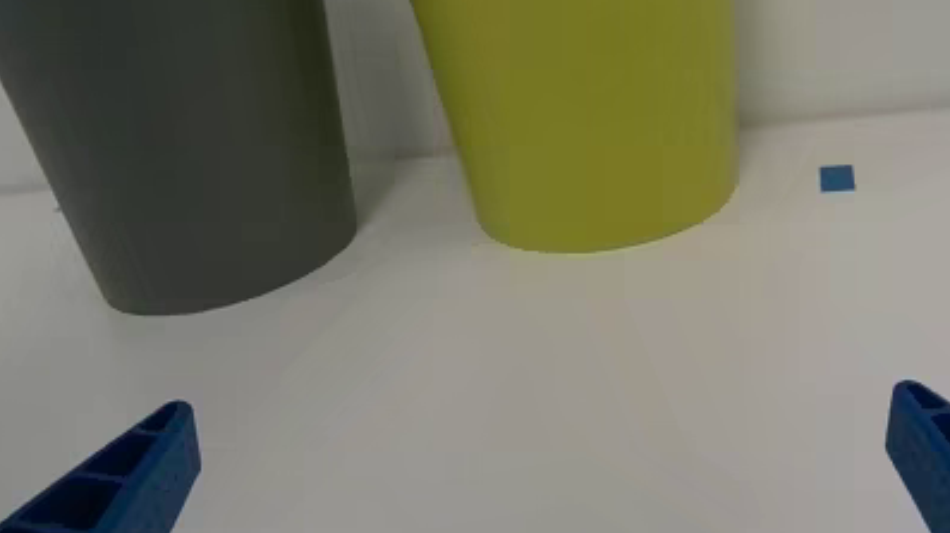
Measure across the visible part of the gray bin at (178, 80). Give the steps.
Actual size ≈ 16.4 cm
Edge pixels: (22, 120), (331, 69)
Apparent size = √((331 - 22)² + (120 - 69)²) = 313 px
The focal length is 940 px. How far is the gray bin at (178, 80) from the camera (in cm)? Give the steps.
Depth = focal length × actual size / apparent size = 940 × 16.4 / 313 = 49.3 cm
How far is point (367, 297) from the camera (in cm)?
50.1
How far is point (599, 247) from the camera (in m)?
0.510
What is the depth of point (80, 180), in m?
0.491
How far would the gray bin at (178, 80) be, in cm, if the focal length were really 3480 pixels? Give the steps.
Depth = focal length × actual size / apparent size = 3480 × 16.4 / 313 = 182.3 cm
